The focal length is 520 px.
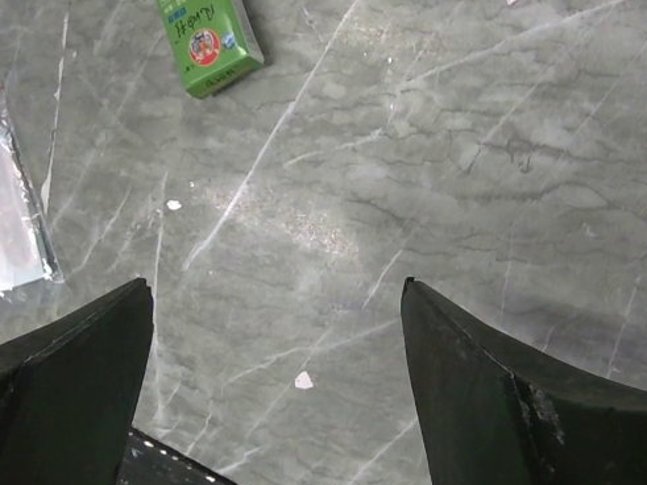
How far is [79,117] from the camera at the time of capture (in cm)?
26.5

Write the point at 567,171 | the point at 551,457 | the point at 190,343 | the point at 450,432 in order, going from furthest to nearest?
the point at 190,343 > the point at 567,171 > the point at 450,432 > the point at 551,457

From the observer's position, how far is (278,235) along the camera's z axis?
23.8cm

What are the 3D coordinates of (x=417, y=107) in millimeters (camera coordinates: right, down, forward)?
(37, -54, 207)

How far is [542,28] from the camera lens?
7.36 inches

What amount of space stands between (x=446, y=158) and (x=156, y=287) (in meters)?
0.160

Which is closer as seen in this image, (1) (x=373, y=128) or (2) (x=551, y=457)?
(2) (x=551, y=457)

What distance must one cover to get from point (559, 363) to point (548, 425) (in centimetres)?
2.9

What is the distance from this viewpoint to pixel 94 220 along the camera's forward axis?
0.900ft

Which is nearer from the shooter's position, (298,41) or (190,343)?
(298,41)

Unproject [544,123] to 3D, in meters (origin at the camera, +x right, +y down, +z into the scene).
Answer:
(0.081, -0.044, 0.192)

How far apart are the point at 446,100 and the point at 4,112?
0.243 meters

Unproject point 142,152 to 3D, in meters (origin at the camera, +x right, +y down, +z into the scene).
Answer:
(-0.091, -0.046, 0.255)

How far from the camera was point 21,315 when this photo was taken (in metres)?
0.308

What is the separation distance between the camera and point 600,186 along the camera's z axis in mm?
190

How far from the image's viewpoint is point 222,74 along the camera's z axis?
0.216 meters

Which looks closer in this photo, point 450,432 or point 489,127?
point 450,432

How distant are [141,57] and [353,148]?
117 millimetres

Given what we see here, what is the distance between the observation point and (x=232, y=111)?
0.768 ft

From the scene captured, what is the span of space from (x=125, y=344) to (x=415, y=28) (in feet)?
0.517

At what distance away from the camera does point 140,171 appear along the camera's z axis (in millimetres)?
258

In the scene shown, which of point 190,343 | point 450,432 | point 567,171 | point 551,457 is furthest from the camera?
point 190,343

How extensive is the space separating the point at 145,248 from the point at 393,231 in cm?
13.1
